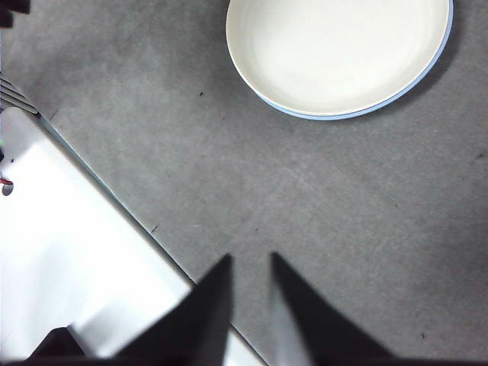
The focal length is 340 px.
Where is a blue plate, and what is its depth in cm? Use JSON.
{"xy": [428, 70], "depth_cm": 29.0}
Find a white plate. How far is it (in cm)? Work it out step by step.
Position in the image: (335, 49)
Edges: (232, 60), (437, 60)
Apparent size = 437 - 232 = 205 px
Physical size ~ 18.5 cm
Depth = focal length * physical size / apparent size = 340 * 18.5 / 205 = 30.7 cm
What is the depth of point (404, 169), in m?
0.302
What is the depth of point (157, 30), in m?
0.427
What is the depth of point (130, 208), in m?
0.381
